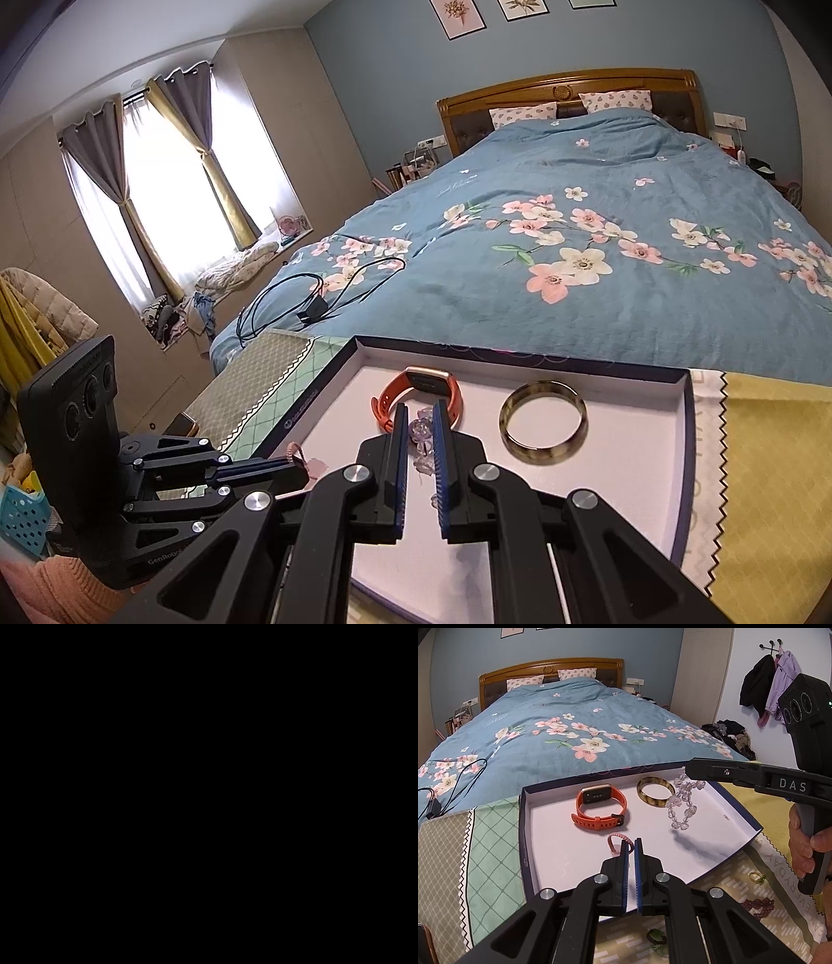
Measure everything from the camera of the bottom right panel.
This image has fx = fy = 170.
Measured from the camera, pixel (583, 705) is 1090 mm away.
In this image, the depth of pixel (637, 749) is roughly 549 mm.
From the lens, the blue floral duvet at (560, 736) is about 508 mm away.
